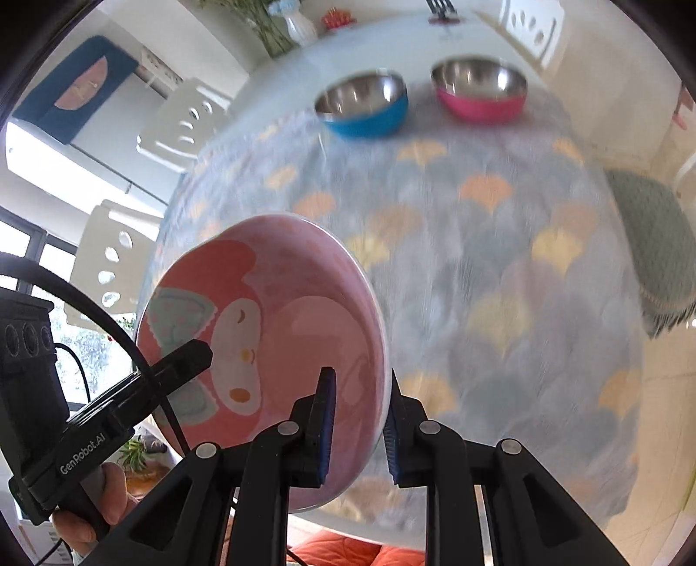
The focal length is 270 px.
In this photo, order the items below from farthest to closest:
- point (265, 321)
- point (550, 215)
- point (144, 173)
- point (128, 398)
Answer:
1. point (144, 173)
2. point (550, 215)
3. point (265, 321)
4. point (128, 398)

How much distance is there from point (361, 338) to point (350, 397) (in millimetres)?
32

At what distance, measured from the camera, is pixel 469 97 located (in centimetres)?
19.5

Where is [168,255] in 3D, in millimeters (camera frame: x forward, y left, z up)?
(407, 334, 96)

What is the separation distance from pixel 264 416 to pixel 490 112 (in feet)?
1.163

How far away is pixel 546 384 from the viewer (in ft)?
0.539

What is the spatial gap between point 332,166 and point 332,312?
0.238 meters

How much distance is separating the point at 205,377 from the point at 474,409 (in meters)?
0.193

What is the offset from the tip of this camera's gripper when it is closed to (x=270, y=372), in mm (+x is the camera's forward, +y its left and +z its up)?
(31, 51, -4)

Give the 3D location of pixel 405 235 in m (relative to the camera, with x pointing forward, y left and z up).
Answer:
(0.244, -0.052, 0.068)

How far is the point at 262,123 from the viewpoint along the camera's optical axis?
1.382ft

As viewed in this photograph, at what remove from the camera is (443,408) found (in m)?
0.193

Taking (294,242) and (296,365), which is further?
(296,365)

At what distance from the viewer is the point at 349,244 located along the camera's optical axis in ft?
0.871

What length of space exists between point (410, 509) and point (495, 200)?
296mm

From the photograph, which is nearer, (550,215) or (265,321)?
(265,321)

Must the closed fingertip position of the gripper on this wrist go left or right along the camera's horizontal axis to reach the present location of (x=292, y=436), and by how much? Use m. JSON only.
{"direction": "left", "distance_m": 0.018}

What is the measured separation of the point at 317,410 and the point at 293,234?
78 millimetres

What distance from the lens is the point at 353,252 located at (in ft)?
0.860

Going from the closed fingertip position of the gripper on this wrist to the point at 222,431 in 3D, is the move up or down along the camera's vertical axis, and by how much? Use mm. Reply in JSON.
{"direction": "down", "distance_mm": 36}

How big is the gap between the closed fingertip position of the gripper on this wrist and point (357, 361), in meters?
0.014

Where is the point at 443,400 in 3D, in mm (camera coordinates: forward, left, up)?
(195, -74, -74)

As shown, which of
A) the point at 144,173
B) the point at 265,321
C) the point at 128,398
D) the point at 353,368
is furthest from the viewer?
the point at 144,173

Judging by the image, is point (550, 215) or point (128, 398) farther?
point (550, 215)

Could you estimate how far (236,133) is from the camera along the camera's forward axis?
0.461m

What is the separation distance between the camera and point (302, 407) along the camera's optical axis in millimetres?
89

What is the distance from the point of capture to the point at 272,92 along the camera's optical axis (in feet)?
1.566
